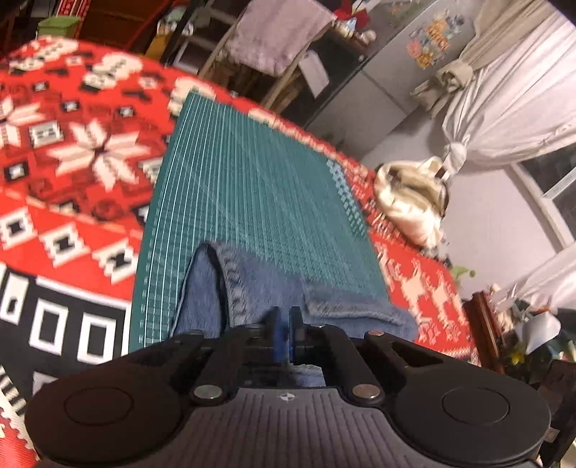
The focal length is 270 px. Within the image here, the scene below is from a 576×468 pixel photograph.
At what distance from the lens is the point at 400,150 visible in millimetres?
1590

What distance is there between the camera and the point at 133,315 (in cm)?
14.4

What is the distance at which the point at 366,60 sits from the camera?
3.829 feet

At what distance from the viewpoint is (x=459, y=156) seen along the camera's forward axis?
1.135 metres

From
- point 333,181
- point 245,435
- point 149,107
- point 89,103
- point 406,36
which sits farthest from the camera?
point 406,36

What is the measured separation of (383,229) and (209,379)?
0.429m

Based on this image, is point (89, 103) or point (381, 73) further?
point (381, 73)

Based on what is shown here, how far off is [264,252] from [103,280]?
0.464 ft

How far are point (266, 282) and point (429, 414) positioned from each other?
147mm

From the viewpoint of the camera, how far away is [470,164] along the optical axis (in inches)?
46.24

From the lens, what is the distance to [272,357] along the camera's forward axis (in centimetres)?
9.7

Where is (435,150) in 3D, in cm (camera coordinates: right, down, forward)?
(90.0, -61.4, 137.9)

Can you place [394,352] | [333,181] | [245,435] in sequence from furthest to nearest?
[333,181] > [394,352] > [245,435]

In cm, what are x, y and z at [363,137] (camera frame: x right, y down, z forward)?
(49.5, -74.5, 160.2)

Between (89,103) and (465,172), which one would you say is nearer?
(89,103)

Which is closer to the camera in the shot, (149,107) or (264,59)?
(149,107)

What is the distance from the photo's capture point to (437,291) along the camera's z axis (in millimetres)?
461

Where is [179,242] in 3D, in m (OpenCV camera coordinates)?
(-0.083, -0.006, 0.192)

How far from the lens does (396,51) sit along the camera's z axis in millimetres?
1099

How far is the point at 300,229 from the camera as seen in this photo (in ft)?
0.962

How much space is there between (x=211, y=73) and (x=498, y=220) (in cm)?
171.6

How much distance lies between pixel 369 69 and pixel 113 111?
57.64 inches

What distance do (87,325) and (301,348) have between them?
12.7cm
